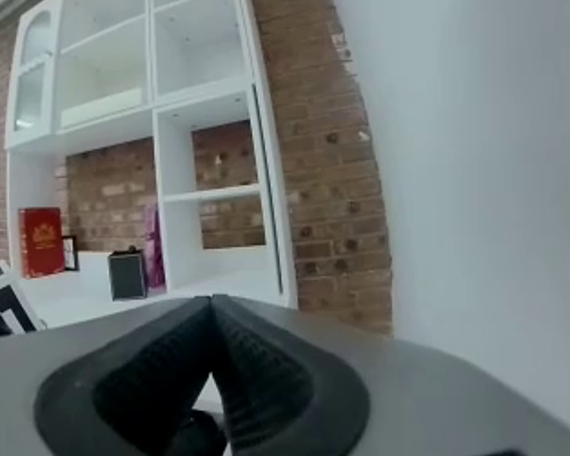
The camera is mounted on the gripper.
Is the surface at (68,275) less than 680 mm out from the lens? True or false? false
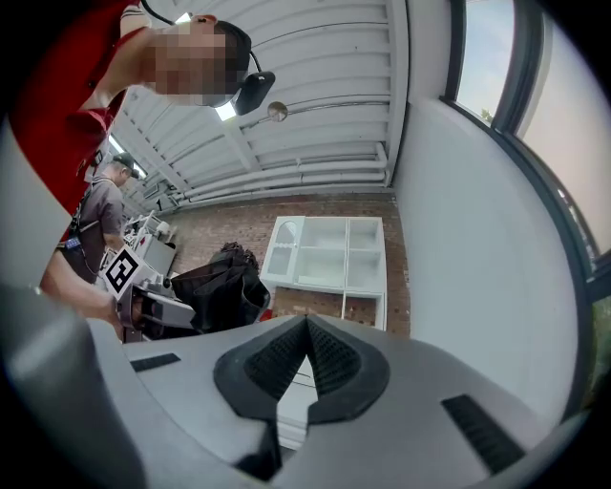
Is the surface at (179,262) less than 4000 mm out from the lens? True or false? true
